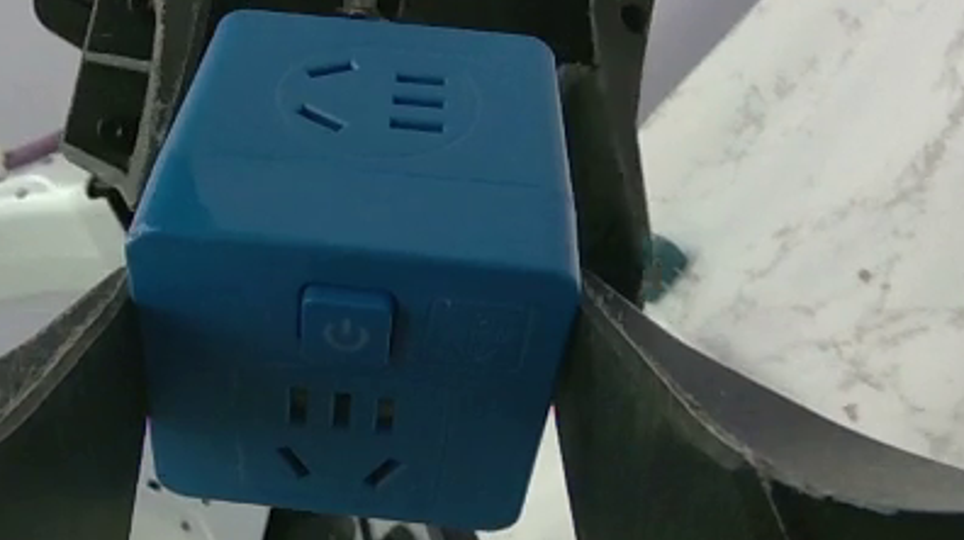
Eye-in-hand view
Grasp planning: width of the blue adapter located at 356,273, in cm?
5.9 centimeters.
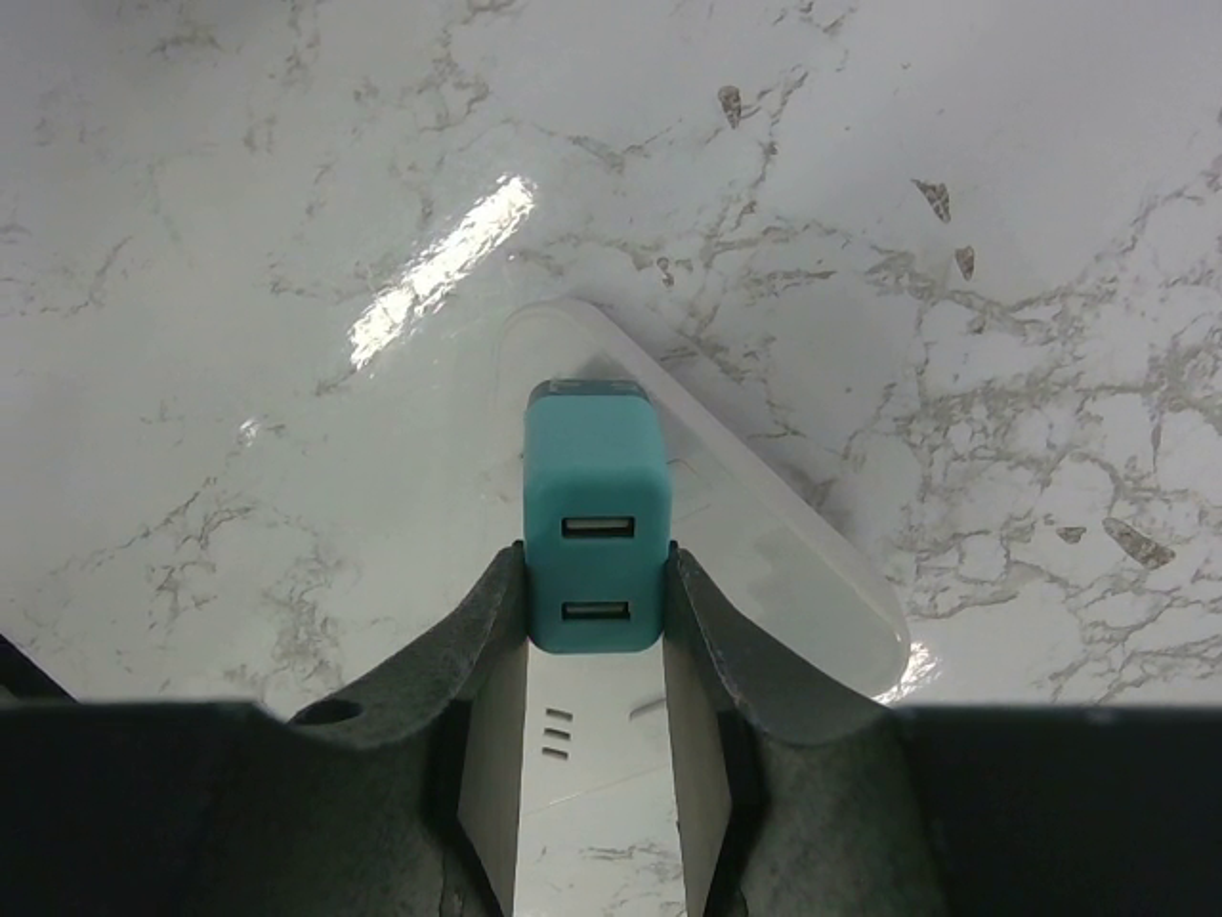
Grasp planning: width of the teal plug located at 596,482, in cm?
2.5 centimeters.
